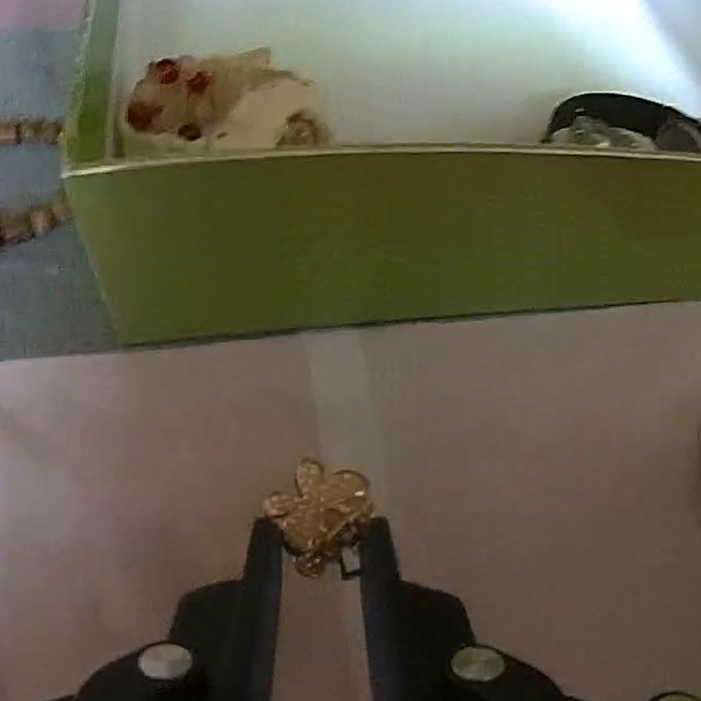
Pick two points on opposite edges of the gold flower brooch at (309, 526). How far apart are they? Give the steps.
True size ≈ 2.1 cm
Endpoints: (293, 562), (337, 469)
Size in pixels = √((337 - 293)² + (562 - 469)²) = 103 px
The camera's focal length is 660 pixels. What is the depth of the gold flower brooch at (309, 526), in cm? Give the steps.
Depth = focal length · true size / size in pixels = 660 · 2.1 / 103 = 13.5 cm
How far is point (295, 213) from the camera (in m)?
0.14
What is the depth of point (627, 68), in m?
0.26
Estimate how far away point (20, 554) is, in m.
0.15
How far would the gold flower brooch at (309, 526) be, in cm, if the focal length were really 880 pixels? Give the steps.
Depth = focal length · true size / size in pixels = 880 · 2.1 / 103 = 17.9 cm
